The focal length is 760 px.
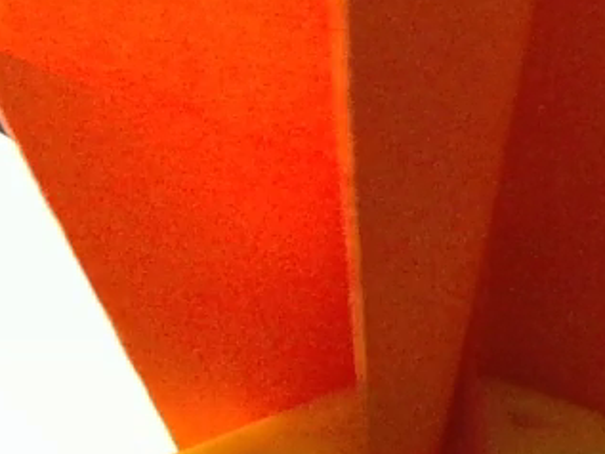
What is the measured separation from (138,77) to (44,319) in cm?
5.1

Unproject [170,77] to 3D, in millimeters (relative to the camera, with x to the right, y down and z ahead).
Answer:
(-14, -17, 85)

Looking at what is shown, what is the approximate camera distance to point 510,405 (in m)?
0.08

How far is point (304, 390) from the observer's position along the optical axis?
0.09 metres

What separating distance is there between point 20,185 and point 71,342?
24mm

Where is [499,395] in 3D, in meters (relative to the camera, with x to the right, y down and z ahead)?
(0.022, 0.019, 0.083)

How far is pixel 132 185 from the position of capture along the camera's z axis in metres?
0.09

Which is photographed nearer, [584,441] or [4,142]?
[584,441]

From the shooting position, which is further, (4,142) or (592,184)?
(4,142)

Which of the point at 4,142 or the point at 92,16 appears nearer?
the point at 92,16

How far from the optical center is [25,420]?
5.02 inches

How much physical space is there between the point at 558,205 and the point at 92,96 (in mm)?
54

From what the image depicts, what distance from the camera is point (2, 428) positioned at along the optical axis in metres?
0.13

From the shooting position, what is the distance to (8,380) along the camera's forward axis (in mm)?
127

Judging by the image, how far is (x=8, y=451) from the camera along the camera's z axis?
13.1 cm

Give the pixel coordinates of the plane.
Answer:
(466, 21)

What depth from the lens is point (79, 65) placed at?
0.273ft

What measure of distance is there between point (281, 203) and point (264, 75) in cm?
1.5
